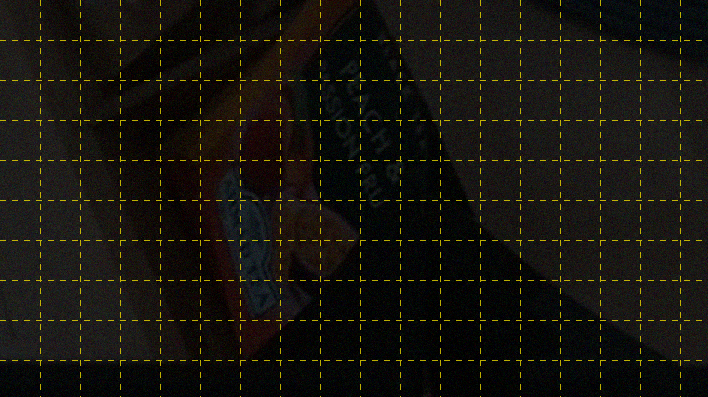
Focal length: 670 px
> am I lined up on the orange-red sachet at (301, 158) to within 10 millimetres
No
